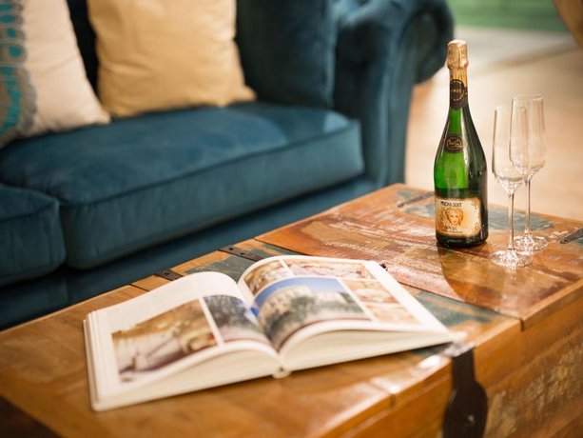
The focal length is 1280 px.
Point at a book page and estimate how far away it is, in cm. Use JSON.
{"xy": [328, 298], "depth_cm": 166.7}
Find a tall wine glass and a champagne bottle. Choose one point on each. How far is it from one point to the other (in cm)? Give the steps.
Tall wine glass: pixel (507, 177), depth: about 187.2 cm
Champagne bottle: pixel (460, 166), depth: about 191.5 cm
Difference across the image: about 6.5 cm
Depth difference = 191.5 - 187.2 = 4.3 cm
Distance = sqrt(difference across the image^2 + depth difference^2) = sqrt(6.5^2 + 4.3^2) = 7.8 cm
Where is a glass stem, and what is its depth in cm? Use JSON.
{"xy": [528, 208], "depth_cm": 192.5}
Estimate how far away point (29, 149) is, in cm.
249.8
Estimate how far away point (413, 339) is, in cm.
160.9
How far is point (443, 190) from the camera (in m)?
1.90
